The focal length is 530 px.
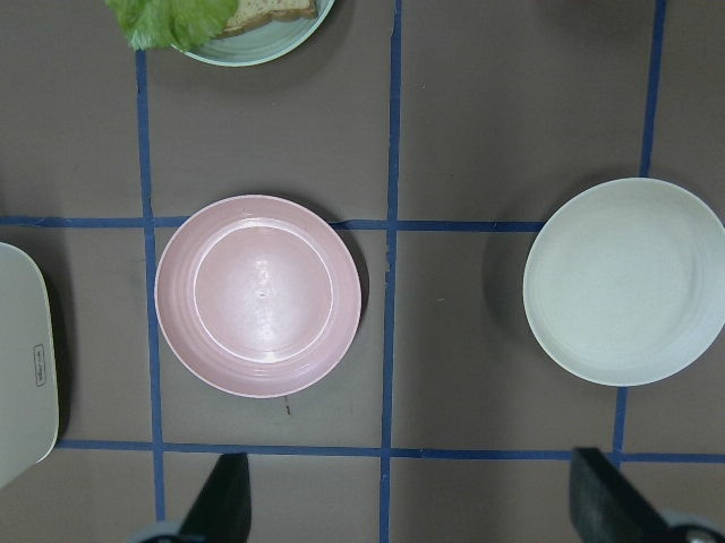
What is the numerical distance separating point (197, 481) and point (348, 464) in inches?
6.43

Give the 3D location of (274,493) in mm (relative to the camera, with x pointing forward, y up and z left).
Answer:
(564, -237, 97)

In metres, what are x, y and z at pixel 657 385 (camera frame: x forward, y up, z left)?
(0.539, -0.115, -0.300)

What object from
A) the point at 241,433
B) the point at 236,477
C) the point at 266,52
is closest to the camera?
the point at 236,477

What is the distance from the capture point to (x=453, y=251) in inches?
20.57

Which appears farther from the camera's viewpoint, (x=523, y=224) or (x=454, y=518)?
(x=454, y=518)

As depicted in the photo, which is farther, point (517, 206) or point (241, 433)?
point (241, 433)

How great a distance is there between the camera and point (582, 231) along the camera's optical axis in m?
0.510

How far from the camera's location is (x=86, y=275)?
53.2cm

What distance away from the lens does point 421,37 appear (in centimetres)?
49.3

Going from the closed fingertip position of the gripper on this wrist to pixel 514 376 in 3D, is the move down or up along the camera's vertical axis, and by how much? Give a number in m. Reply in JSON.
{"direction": "down", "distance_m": 0.048}

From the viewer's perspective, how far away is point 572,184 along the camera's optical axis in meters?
0.511

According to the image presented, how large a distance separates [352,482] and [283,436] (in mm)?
89

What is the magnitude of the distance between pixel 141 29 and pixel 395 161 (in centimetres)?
25.2

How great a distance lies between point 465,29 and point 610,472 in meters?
0.457

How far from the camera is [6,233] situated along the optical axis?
1.726 feet

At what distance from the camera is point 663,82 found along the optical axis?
0.495 meters

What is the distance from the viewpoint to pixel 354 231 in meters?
0.522

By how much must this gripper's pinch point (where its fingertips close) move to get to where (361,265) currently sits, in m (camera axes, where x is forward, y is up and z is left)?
(0.367, 0.066, 0.016)

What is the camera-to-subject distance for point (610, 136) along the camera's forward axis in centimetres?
50.3

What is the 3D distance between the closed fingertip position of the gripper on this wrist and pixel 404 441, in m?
0.411

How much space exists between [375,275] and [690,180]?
1.048 ft

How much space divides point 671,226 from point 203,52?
0.470m

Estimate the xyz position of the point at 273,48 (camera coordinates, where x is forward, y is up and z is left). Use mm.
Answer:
(483, 208, 85)

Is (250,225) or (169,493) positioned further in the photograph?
(169,493)

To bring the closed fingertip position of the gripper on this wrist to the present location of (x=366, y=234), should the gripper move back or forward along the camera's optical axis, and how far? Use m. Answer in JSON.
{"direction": "forward", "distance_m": 0.362}

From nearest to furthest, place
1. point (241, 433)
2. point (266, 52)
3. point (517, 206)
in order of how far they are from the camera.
point (266, 52)
point (517, 206)
point (241, 433)
